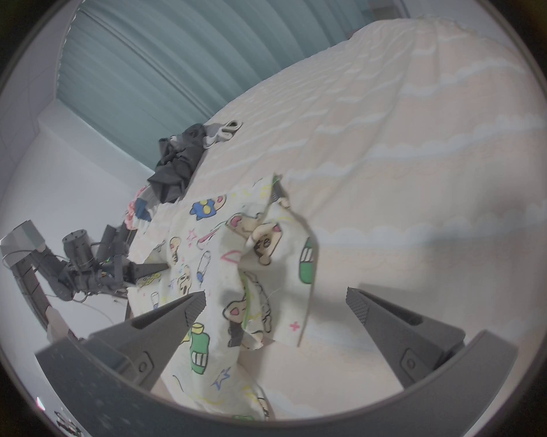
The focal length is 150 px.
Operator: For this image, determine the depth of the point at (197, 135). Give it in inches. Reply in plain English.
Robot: In this image, the depth of the point at (197, 135) is roughly 22.1 in.
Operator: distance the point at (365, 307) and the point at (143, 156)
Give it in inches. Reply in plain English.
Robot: A straight line from the point at (365, 307) to the point at (143, 156) would be 110.4 in long.
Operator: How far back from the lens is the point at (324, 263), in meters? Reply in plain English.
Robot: From the lens, the point at (324, 263) is about 0.119 m away.
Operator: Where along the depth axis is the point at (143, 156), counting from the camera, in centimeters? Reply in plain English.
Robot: The point at (143, 156) is at a depth of 172.5 cm.
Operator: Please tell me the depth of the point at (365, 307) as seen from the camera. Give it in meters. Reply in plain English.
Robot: The point at (365, 307) sits 0.067 m from the camera.
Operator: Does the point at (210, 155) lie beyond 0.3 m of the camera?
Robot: Yes
